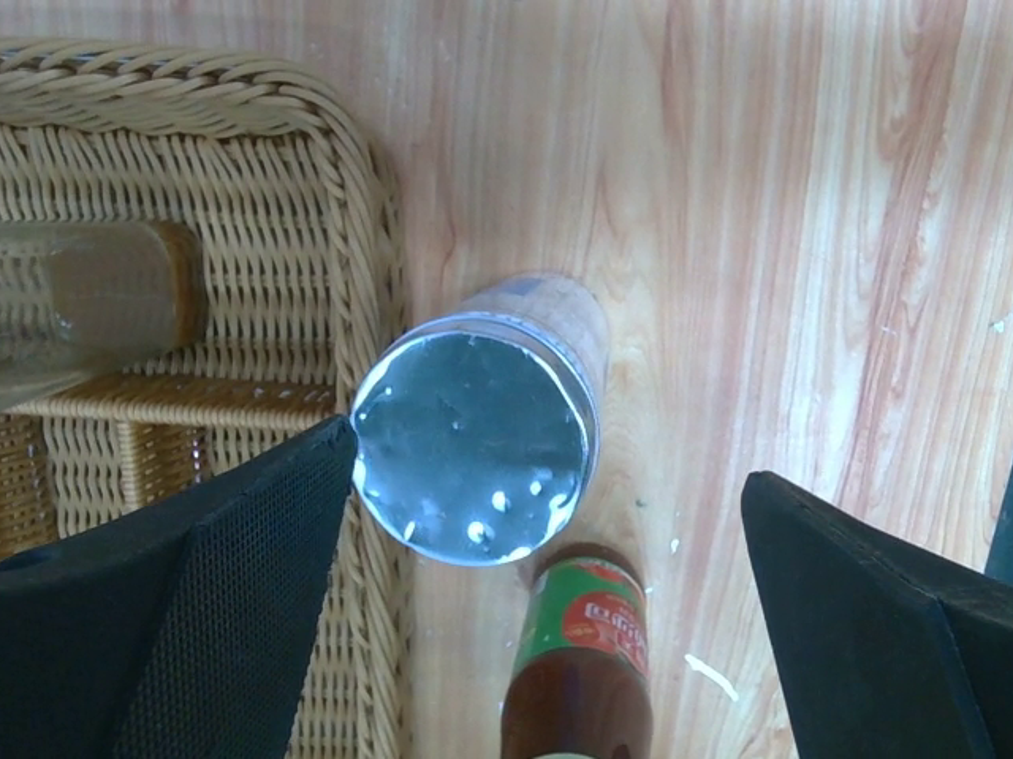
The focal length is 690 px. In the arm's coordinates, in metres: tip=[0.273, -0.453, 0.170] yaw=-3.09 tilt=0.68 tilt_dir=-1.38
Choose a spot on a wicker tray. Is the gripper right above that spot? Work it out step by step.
Wicker tray: pixel (49, 130)
Going straight down, the gripper lands at: (547, 465)
Gap right in the picture ≈ -0.232 m
Gap up in the picture ≈ 0.096 m
Picture right, in the arm's axes = (cos(yaw), sin(yaw)) = (cos(-3.09), sin(-3.09)) = (-0.999, -0.052)
Picture up, in the arm's axes = (-sin(yaw), cos(yaw)) = (0.052, -0.999)
Move = gap right * picture right + gap up * picture up = -0.232 * (-0.999, -0.052) + 0.096 * (0.052, -0.999) = (0.237, -0.084) m
Goal = tip + move = (0.273, -0.453) + (0.237, -0.084) = (0.510, -0.537) m
Length of the move = sqrt(0.237^2 + (-0.084)^2) = 0.251 m
Lined up (within 0.02 m)? 0.251 >= 0.02, so no
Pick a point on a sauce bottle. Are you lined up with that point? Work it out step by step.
Sauce bottle: pixel (576, 702)
Going straight down, the gripper lands at: (547, 465)
Gap right in the picture ≈ 0.004 m
Gap up in the picture ≈ -0.092 m
Picture right, in the arm's axes = (cos(yaw), sin(yaw)) = (cos(-3.09), sin(-3.09)) = (-0.999, -0.052)
Picture up, in the arm's axes = (-sin(yaw), cos(yaw)) = (0.052, -0.999)
Move = gap right * picture right + gap up * picture up = 0.004 * (-0.999, -0.052) + (-0.092) * (0.052, -0.999) = (-0.009, 0.092) m
Goal = tip + move = (0.273, -0.453) + (-0.009, 0.092) = (0.264, -0.361) m
Length of the move = sqrt((-0.009)^2 + 0.092^2) = 0.092 m
Lined up (within 0.02 m)? 0.092 >= 0.02, so no
